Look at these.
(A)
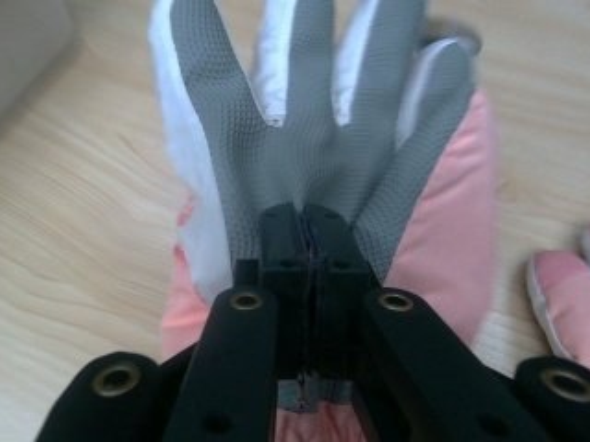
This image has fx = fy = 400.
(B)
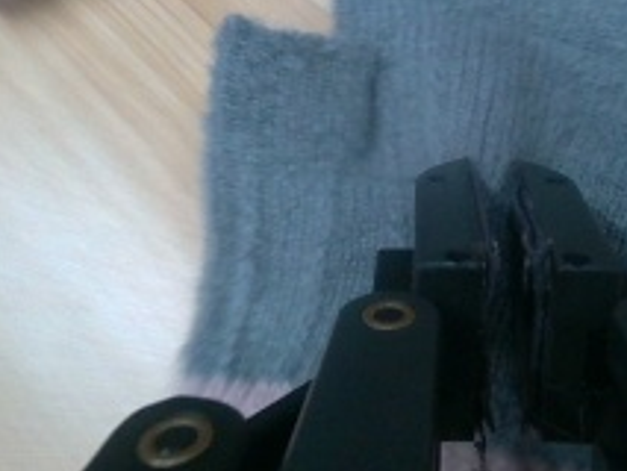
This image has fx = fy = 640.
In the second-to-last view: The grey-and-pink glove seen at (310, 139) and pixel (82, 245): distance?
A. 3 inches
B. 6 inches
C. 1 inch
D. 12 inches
B. 6 inches
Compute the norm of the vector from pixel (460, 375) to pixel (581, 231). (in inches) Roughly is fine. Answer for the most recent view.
1 inch.
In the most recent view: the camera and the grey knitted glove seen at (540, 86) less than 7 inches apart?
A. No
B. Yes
B. Yes
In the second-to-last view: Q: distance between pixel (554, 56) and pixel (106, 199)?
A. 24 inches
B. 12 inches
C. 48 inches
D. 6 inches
B. 12 inches
